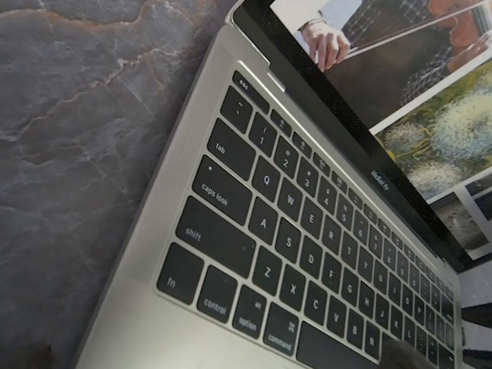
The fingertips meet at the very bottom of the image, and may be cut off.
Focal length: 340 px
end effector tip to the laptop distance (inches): 3
